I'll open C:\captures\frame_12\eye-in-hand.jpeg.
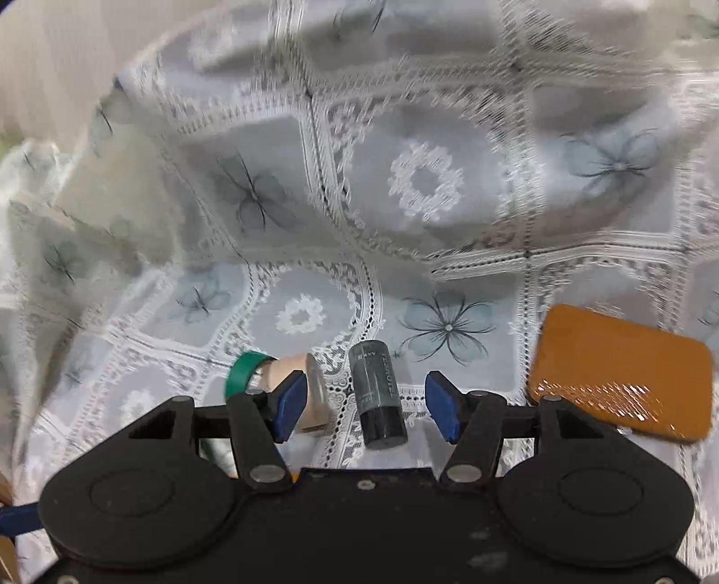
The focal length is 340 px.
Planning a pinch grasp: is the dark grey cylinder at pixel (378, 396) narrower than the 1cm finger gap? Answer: No
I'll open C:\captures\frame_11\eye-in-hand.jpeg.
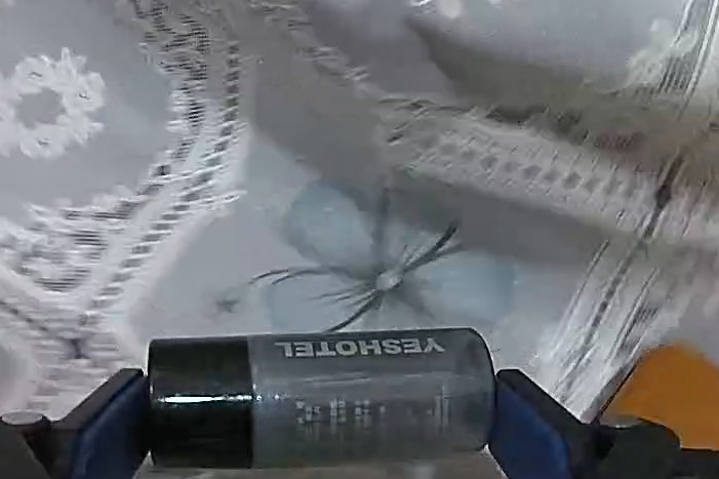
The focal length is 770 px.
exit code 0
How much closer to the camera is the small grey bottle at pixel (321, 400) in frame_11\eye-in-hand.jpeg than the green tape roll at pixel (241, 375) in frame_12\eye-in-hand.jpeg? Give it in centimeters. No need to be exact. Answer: 8cm
